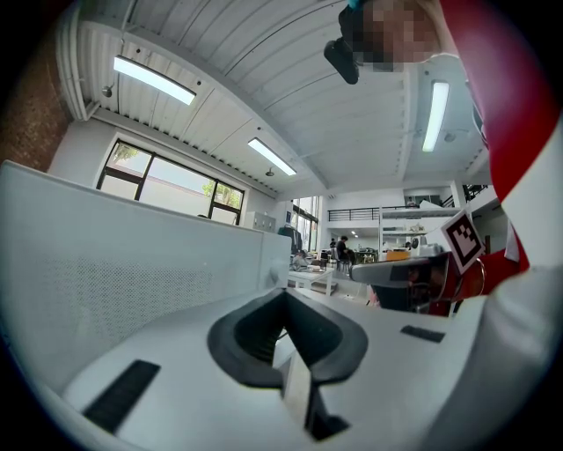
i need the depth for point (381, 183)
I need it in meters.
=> approx. 2.731 m
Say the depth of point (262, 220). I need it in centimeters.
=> approx. 360.2 cm
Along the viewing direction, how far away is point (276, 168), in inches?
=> approx. 124.4 in
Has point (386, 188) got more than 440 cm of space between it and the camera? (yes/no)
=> no
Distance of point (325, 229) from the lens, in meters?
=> approx. 4.950 m
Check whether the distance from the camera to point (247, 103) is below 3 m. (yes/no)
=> yes
